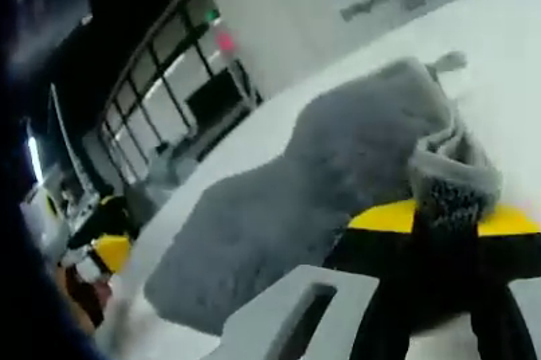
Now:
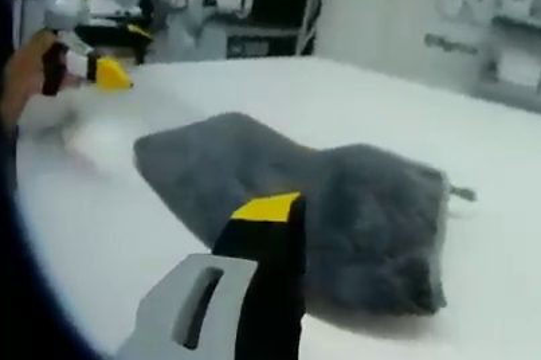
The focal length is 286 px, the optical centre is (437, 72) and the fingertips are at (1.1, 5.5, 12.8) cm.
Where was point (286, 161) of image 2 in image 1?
[261, 184]
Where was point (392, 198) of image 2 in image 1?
[370, 117]
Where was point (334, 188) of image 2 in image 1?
[313, 162]
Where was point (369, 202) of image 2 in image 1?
[350, 143]
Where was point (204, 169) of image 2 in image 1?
[196, 258]
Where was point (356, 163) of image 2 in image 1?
[317, 119]
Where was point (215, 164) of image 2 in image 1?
[197, 247]
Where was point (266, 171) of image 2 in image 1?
[246, 209]
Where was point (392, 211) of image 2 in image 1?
[378, 128]
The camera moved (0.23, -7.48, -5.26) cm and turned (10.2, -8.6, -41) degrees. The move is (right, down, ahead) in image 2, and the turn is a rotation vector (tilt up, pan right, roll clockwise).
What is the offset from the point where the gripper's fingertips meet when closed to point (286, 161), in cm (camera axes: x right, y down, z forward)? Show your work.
Match in image 1: (261, 184)
Lens distortion: too large to triangulate
Estimated depth ≈ 25.6 cm
Right of the camera ≈ -15.6 cm
Down from the camera ≈ 9.2 cm
Offset = (right, down, depth) - fingertips = (-15.6, 9.2, 25.6) - (1.1, 5.5, 12.8) = (-16.7, 3.7, 12.8) cm
Between the fingers? no
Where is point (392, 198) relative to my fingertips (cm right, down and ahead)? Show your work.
Match in image 1: (370, 117)
Lens distortion: too large to triangulate
Estimated depth ≈ 22.0 cm
Right of the camera ≈ -3.7 cm
Down from the camera ≈ 10.5 cm
Offset = (right, down, depth) - fingertips = (-3.7, 10.5, 22.0) - (1.1, 5.5, 12.8) = (-4.8, 5.0, 9.2) cm
Between the fingers? no
